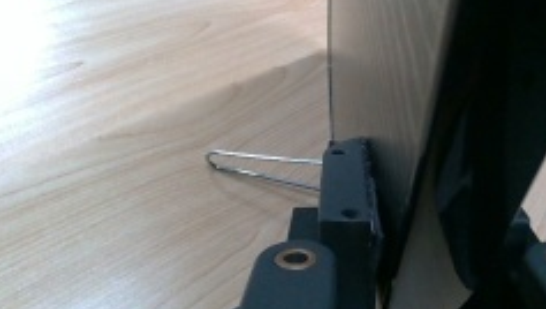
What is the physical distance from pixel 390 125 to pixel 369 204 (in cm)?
1.4

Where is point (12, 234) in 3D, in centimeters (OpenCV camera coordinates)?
(-11.6, 3.7, 24.5)

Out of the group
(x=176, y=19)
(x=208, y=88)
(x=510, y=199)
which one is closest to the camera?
(x=510, y=199)

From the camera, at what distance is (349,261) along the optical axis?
8.1cm

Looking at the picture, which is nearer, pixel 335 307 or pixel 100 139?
pixel 335 307

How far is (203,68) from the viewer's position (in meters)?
0.349

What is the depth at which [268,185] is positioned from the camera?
0.296 m

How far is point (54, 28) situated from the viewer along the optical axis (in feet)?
1.115

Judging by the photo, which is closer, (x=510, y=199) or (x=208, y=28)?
(x=510, y=199)

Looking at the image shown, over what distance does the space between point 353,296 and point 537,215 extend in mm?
308

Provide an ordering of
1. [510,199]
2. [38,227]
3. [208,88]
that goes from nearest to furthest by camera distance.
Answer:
1. [510,199]
2. [38,227]
3. [208,88]

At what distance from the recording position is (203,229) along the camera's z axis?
0.268 m

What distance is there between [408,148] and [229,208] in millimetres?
218

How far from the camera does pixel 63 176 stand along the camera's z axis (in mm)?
271

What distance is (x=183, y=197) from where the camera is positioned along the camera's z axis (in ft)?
0.911

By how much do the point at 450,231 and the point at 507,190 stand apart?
10 millimetres

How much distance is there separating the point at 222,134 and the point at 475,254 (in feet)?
0.838

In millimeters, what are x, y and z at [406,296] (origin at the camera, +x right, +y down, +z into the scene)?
(22, 23, 78)

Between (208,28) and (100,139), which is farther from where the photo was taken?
(208,28)

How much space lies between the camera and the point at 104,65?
329 millimetres

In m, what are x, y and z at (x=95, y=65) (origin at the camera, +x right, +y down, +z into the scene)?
(-0.106, -0.053, 0.326)

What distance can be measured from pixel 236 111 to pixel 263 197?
0.221 feet

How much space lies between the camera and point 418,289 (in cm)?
7.5
